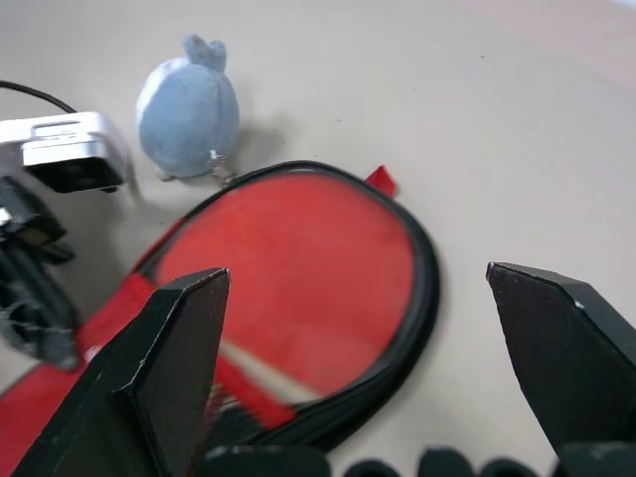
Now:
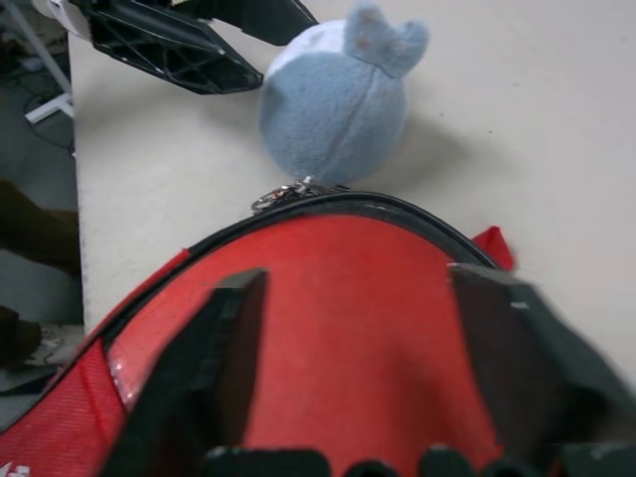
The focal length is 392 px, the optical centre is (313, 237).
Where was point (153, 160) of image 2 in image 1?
hidden
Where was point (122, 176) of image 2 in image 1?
hidden
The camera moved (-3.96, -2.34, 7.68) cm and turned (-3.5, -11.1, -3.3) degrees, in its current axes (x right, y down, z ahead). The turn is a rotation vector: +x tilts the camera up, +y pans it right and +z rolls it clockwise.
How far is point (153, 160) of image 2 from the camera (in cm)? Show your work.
In image 1: hidden, so can't triangulate
Depth by eye ~ 25.5 cm
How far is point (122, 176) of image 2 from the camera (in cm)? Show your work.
In image 1: hidden, so can't triangulate
Depth by eye ~ 25.1 cm
